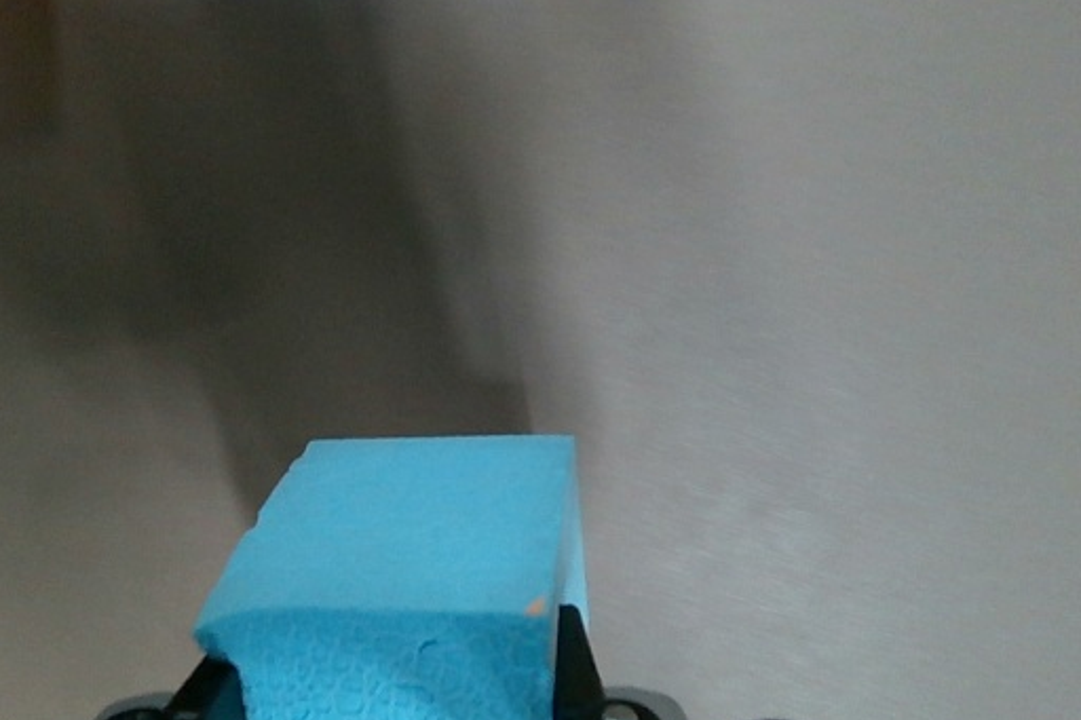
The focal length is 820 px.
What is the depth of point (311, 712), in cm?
12.2
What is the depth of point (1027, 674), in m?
0.205
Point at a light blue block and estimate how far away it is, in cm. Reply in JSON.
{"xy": [393, 590], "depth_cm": 12.1}
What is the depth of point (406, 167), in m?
0.203
